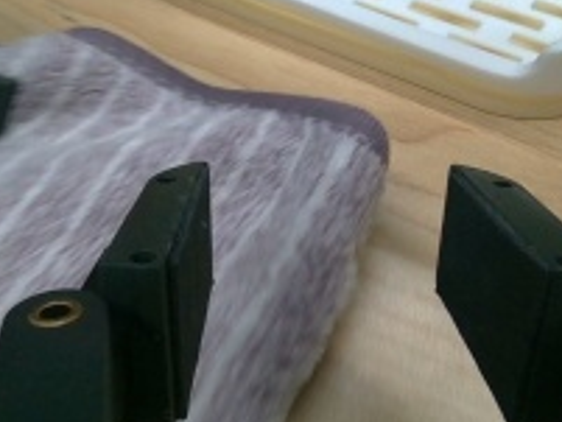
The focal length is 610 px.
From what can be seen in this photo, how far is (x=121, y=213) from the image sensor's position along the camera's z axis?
141 millimetres

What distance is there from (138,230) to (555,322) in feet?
0.17

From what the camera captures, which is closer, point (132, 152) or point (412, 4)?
point (132, 152)

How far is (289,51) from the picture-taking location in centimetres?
19.7

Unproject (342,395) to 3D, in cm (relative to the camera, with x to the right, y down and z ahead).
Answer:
(1.3, 4.0, 13.4)

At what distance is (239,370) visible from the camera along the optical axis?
123 millimetres

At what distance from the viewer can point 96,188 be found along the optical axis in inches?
5.93

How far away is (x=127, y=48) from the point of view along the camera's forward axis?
0.17 meters

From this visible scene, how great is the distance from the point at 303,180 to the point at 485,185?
56 mm

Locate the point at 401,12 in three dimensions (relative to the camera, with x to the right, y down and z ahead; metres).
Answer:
(0.037, -0.061, 0.184)

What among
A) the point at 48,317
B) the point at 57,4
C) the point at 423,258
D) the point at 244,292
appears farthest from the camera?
the point at 57,4

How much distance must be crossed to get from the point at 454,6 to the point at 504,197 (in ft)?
0.38

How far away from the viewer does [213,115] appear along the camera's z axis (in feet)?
0.53

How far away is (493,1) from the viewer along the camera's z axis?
0.607 ft

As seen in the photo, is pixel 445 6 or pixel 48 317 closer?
pixel 48 317

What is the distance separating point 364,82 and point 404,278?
0.07 m

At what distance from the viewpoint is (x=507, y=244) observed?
0.08 meters

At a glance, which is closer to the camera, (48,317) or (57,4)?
(48,317)

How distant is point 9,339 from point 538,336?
0.06m

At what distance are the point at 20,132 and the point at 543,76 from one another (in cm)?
14.1

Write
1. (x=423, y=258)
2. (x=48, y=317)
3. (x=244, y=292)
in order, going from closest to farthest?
(x=48, y=317), (x=244, y=292), (x=423, y=258)

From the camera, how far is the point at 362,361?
13.7cm

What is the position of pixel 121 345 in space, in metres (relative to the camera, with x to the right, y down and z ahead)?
(-0.019, 0.016, 0.073)
